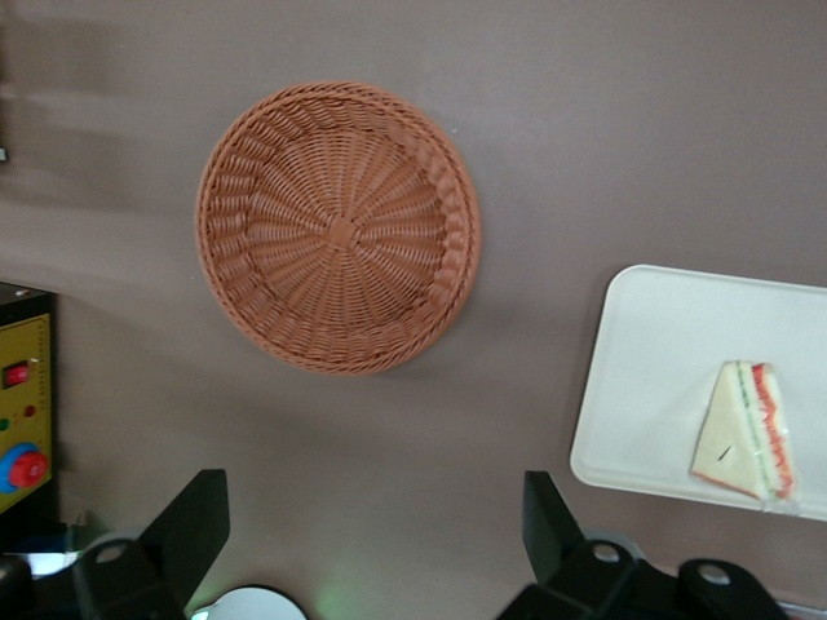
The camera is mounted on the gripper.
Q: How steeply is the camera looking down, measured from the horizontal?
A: 75°
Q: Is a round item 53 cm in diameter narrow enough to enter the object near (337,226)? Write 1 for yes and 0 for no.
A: 0
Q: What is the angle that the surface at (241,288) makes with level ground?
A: 57°
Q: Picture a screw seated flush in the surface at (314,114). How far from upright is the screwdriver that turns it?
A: 60°
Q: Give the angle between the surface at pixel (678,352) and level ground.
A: 1°
